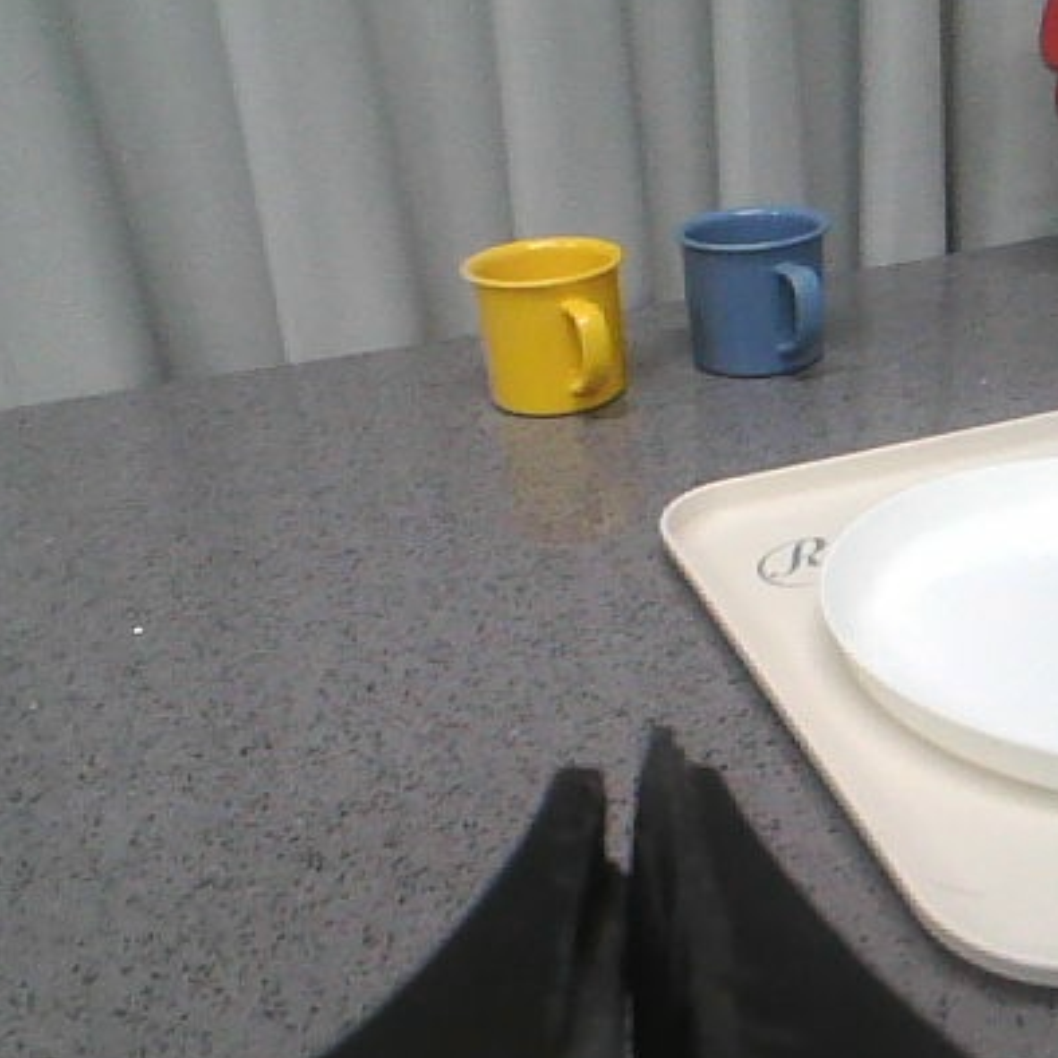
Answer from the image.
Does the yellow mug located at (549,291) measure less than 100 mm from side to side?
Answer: Yep
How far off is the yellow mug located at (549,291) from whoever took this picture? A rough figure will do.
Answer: About 594 mm
